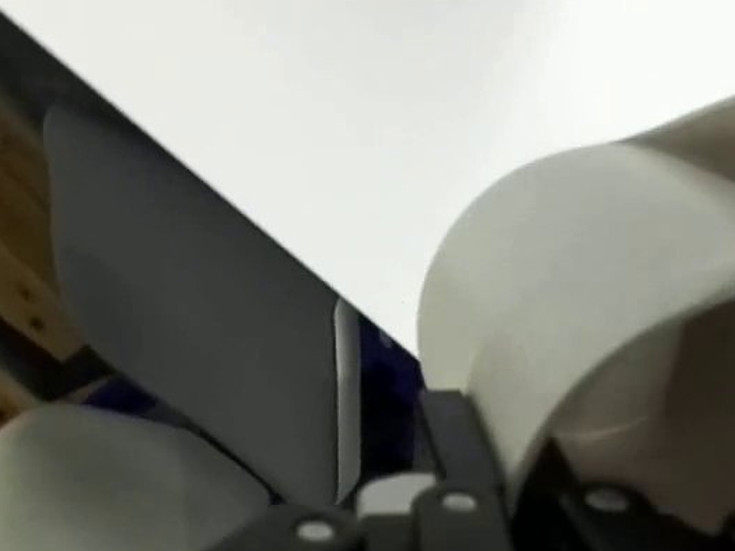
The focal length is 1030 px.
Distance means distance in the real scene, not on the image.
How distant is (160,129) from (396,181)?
0.566 ft

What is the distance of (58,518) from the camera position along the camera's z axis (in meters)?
1.413

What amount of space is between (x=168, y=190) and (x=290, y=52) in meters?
0.774

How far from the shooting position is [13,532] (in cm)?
141.8

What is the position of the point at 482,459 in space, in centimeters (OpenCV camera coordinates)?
(1.6, 2.6, 14.3)

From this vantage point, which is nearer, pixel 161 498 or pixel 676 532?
pixel 676 532

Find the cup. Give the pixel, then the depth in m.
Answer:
(584, 259), 0.154 m

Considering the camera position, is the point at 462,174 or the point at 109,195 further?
the point at 109,195

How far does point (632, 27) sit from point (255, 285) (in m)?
0.875

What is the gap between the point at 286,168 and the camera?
0.518 m

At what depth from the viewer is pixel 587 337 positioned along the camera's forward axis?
0.456 feet

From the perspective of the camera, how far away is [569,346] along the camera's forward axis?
5.54 inches

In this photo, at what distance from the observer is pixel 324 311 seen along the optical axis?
1.133 meters

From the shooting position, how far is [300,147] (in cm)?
50.0

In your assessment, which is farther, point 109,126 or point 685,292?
point 109,126

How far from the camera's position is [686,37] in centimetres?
33.4

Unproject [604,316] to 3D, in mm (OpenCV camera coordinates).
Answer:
(31, 6, 139)
